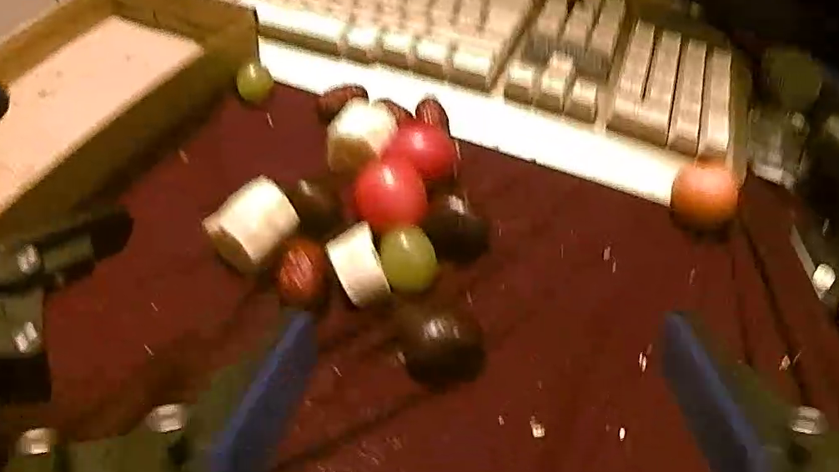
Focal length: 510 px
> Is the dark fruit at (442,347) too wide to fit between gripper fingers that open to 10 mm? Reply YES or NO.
YES
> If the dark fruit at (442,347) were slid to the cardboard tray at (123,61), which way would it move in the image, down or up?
up
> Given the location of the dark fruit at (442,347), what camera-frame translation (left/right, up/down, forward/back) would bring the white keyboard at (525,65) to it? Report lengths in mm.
left 41, down 132, back 126
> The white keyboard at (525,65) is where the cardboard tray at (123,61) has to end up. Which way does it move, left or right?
right
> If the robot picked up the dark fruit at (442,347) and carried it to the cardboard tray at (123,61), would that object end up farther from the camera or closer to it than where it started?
farther
